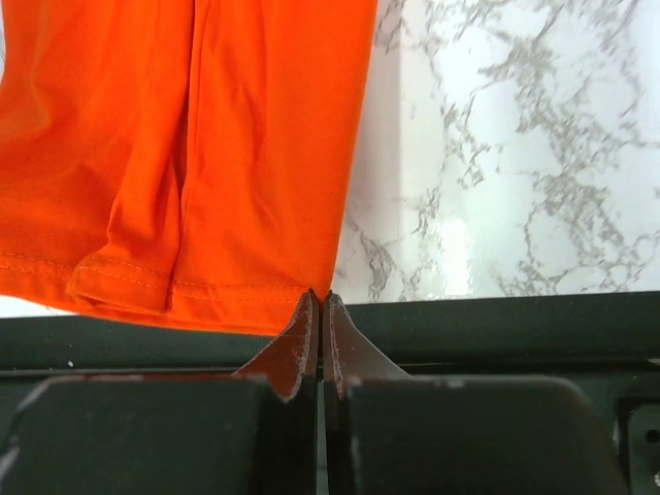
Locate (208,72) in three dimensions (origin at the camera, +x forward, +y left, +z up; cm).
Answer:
(19.8, 5.9, 8.7)

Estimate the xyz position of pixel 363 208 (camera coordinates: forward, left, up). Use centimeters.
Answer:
(20.9, -1.8, 2.0)

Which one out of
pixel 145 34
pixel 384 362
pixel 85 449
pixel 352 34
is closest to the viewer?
pixel 85 449

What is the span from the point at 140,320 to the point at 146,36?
14.4 centimetres

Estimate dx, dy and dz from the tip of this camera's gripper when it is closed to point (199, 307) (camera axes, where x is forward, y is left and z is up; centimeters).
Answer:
(4.2, 5.9, -0.8)

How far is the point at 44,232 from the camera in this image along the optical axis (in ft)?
0.648

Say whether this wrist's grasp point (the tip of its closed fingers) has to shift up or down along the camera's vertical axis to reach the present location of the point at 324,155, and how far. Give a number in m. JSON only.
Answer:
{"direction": "up", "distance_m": 0.062}

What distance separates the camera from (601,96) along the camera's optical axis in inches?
7.45

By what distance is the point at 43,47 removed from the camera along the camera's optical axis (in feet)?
0.687

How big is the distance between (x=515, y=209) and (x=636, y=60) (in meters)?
0.087

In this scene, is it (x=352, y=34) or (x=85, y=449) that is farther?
(x=352, y=34)

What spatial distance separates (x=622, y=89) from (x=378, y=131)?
0.115 metres

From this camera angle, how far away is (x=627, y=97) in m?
0.188

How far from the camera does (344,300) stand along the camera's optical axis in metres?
0.212

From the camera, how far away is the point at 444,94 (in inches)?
7.87

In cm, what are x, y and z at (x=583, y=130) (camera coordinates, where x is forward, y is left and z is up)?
(19.1, -12.2, 5.7)

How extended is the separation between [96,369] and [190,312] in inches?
3.72

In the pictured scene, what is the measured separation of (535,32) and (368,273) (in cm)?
14.3

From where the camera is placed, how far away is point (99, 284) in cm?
18.4

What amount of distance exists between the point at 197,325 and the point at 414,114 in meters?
0.149

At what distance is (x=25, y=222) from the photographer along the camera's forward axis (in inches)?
7.79

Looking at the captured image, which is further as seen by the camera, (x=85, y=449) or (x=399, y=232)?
(x=399, y=232)

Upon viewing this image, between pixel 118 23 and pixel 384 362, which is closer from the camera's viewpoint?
pixel 384 362

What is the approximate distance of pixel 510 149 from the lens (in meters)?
0.196

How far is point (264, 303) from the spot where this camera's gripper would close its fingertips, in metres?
0.042

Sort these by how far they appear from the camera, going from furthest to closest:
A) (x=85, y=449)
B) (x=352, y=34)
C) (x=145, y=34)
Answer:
(x=145, y=34) > (x=352, y=34) > (x=85, y=449)

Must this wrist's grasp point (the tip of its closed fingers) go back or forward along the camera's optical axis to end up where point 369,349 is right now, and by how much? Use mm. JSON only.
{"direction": "back", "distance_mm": 55}
